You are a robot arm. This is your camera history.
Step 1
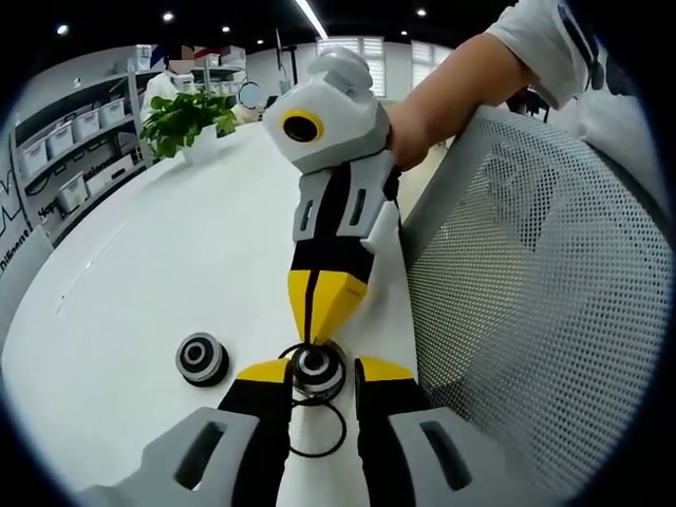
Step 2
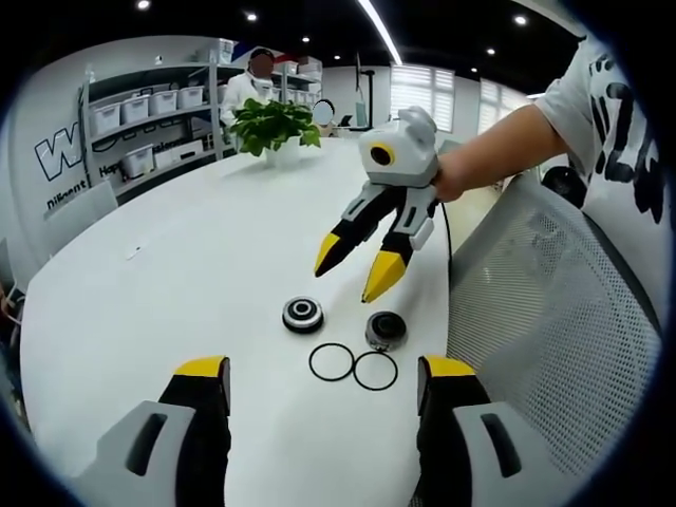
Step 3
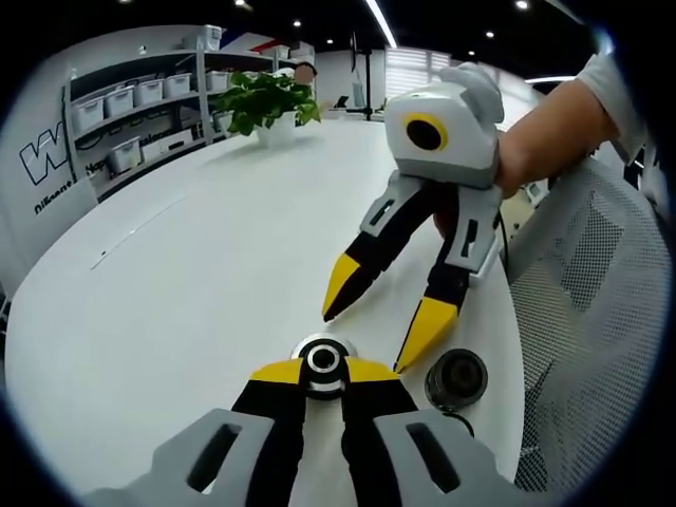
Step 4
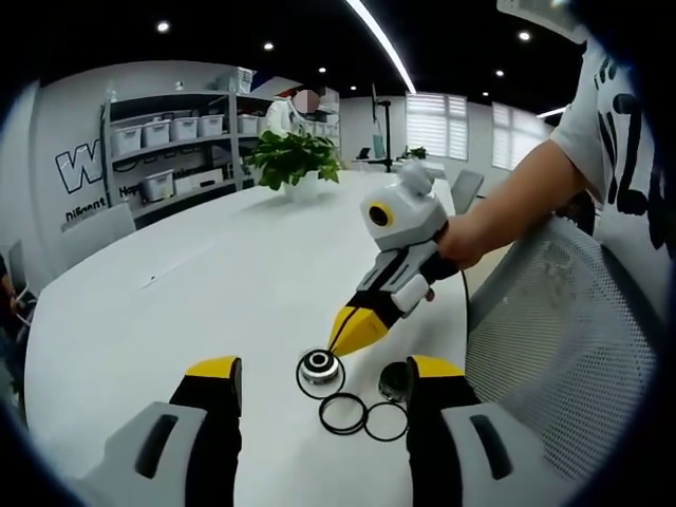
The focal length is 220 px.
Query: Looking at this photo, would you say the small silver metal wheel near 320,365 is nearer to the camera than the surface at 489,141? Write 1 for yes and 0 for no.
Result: 1
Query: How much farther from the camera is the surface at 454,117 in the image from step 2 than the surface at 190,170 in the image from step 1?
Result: 3.338 meters
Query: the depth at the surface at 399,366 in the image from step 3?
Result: 0.112 meters
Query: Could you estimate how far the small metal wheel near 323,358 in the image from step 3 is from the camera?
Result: 0.126 meters
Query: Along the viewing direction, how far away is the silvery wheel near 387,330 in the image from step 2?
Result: 0.214 meters
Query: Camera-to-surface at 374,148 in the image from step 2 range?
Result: 0.199 meters
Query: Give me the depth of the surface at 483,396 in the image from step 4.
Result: 0.173 meters
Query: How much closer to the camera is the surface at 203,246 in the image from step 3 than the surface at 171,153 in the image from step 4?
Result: 1.646 meters
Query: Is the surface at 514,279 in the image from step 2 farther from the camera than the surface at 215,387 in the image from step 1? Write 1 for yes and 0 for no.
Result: 1
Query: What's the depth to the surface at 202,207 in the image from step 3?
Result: 0.342 meters
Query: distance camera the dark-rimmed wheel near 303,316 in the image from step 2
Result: 0.227 meters
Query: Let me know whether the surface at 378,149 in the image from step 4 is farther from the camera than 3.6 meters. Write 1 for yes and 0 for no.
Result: 0
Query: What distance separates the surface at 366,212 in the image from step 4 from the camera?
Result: 0.226 meters
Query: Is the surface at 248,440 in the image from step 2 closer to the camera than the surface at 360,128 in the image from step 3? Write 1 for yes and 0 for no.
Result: 1
